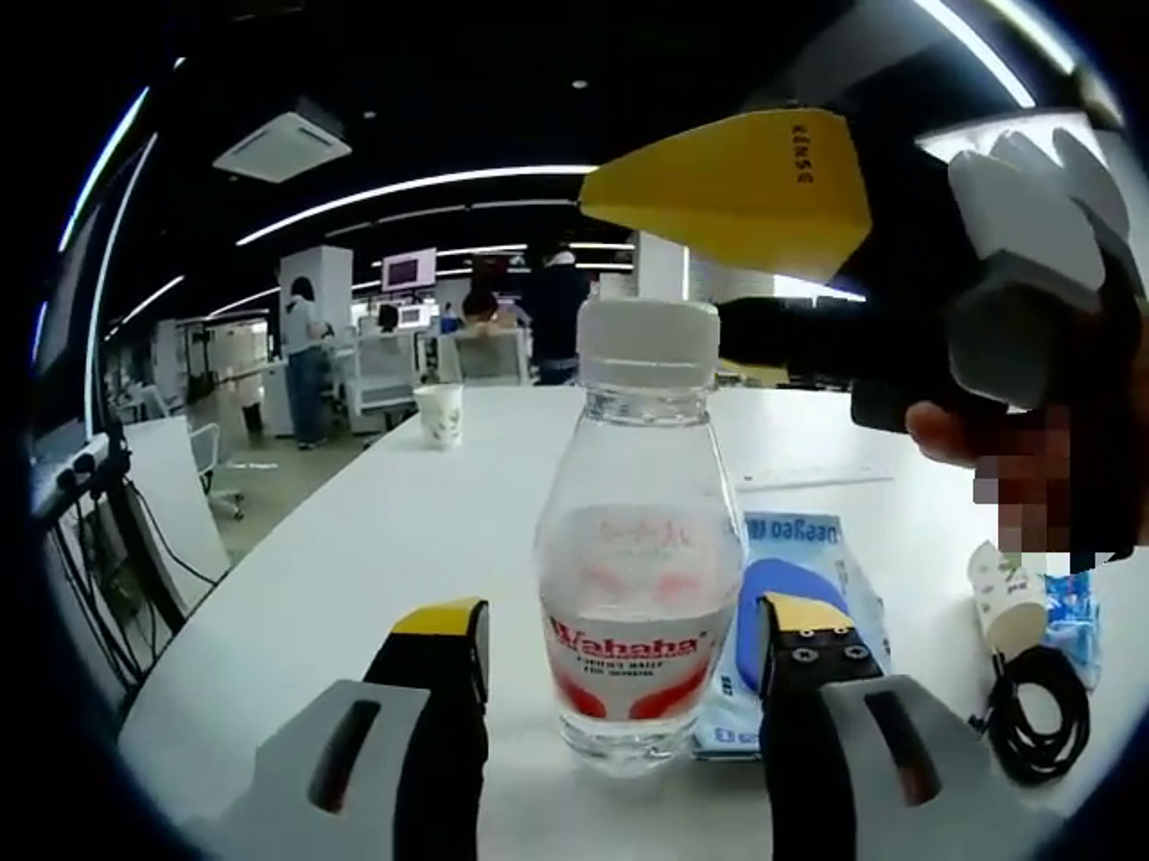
Q1. Check whether the width of the white cap is under 40 mm. (yes/no)
A1. yes

Q2. Work out how long the white cap is. I need it in millimetres. Tell me briefly.
A2. About 29 mm, I think.

Q3. How distant is the bottle at [640, 539] from the white cap at [636, 341] (millimetres)? Tell me briefly.
A3. Estimated: 40 mm.

